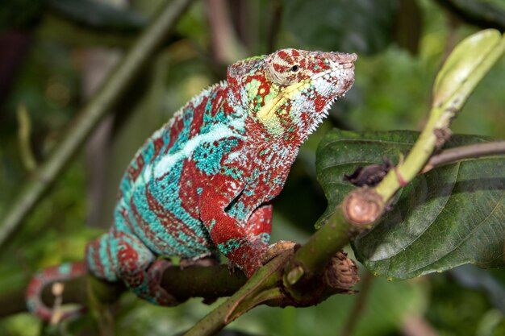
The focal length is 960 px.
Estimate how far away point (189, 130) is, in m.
0.513
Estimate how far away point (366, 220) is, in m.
0.333
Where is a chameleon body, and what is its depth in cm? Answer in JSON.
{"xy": [211, 172], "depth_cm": 49.8}
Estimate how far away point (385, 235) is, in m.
0.426
